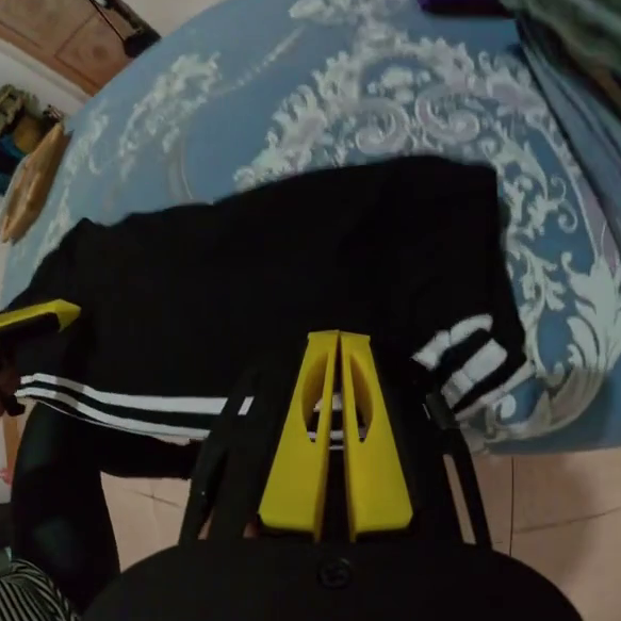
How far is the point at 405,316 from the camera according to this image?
35.5cm

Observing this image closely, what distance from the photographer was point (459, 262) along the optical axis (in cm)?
33.5

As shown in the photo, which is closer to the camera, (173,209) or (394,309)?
(394,309)

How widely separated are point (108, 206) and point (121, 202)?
97 millimetres

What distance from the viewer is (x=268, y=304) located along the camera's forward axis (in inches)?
17.17

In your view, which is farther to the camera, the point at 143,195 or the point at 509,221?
the point at 143,195

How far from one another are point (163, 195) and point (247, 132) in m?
0.255

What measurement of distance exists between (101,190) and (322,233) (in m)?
0.919

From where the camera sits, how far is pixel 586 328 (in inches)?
11.26

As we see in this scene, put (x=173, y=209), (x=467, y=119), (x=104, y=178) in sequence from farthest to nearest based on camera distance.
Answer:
(x=104, y=178) > (x=173, y=209) > (x=467, y=119)

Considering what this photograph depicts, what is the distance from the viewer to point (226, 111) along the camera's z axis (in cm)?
64.5

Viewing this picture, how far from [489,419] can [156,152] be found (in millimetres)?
989

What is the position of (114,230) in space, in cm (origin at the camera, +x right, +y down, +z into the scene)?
(-50.1, -21.4, 67.1)

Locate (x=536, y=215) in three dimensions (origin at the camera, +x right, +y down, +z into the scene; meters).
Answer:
(0.313, -0.143, 0.340)

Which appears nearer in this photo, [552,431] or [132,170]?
[552,431]

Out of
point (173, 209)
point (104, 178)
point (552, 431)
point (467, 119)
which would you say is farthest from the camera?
point (104, 178)

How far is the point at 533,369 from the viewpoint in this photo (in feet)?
1.006

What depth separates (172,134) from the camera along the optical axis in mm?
730

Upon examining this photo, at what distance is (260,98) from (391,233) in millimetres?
501

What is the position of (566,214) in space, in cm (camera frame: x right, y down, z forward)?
(35.8, -14.9, 32.1)

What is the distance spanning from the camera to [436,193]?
351 mm

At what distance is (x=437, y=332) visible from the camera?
326 mm

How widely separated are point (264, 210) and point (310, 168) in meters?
0.111
